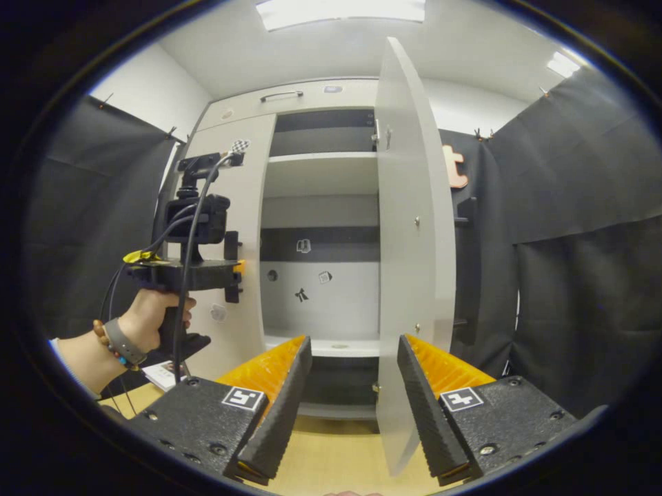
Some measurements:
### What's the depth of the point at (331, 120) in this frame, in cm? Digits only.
25.3

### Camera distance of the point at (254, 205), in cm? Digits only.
21.9

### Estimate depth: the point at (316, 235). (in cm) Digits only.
37.7

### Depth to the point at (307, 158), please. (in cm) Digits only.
22.5

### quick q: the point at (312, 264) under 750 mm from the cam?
yes

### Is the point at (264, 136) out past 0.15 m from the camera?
yes

